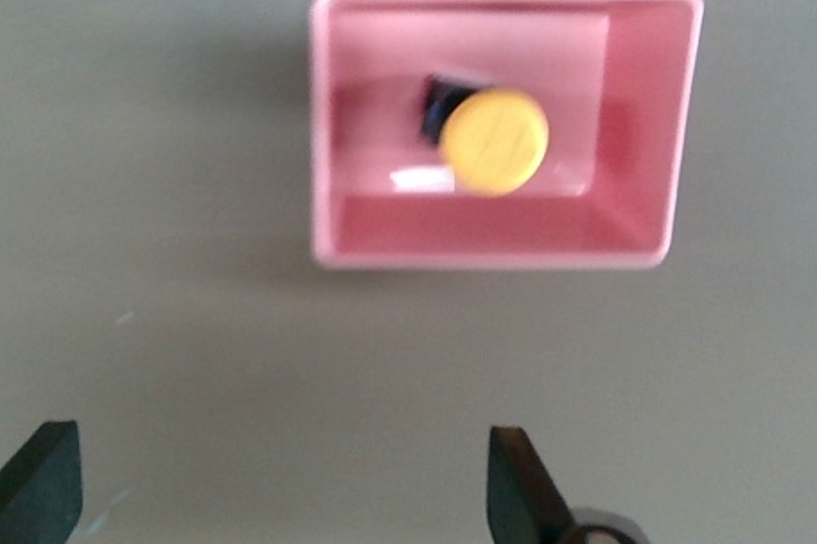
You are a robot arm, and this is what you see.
The yellow button has a width of 4.0 cm.
Comparing how far the yellow button and the pink bin are from the camera, the nearer is the yellow button.
